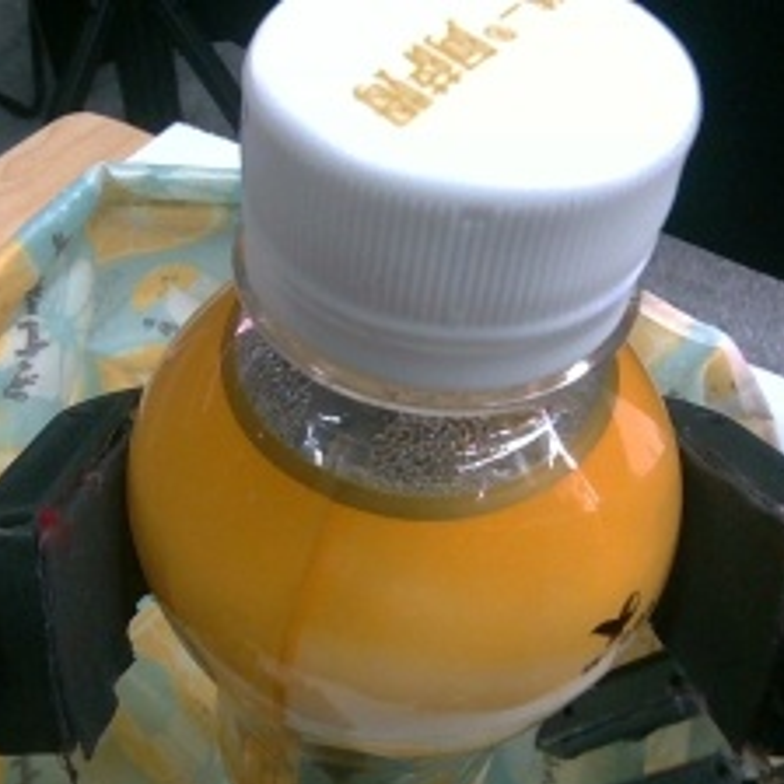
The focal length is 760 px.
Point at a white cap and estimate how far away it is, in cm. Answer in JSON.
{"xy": [474, 166], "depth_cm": 4.9}
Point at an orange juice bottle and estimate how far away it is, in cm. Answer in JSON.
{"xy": [404, 526], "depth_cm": 6.9}
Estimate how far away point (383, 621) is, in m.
0.07
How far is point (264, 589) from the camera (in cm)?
7.2
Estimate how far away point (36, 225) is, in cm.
17.8
